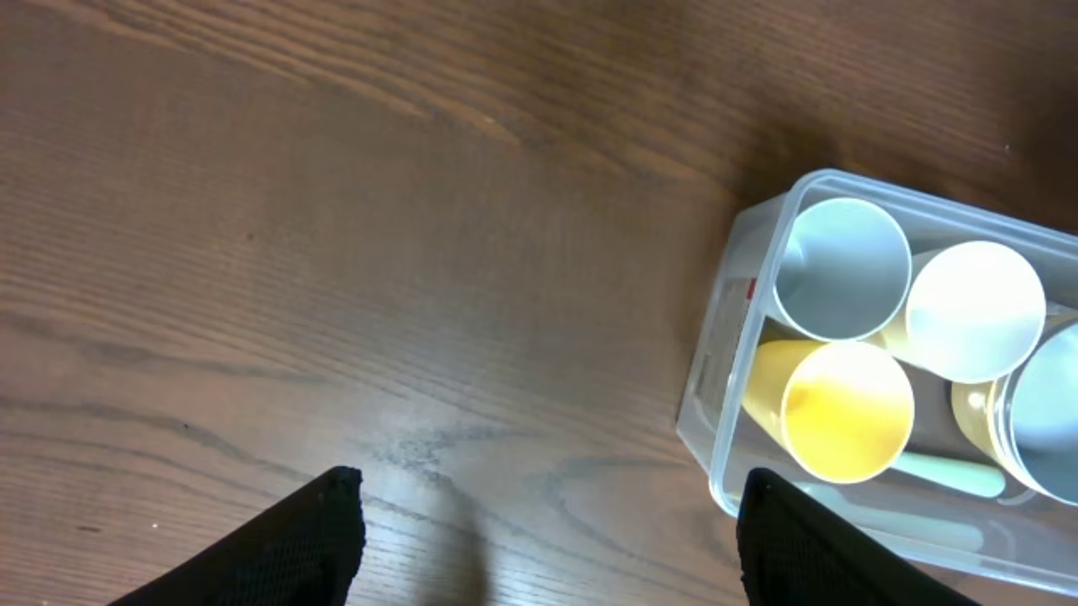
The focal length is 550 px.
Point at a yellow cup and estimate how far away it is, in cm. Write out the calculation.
Location: (829, 394)
Opposite edges: (826, 480), (830, 344)
Apparent size = √((830 - 826)² + (480 - 344)²) = 136 px
Real size ≈ 7.4 cm
Distance = focal length · real size / apparent size = 550 · 7.4 / 136 = 29.9 cm
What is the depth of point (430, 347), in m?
0.361
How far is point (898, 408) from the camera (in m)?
0.296
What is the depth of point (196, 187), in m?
0.343
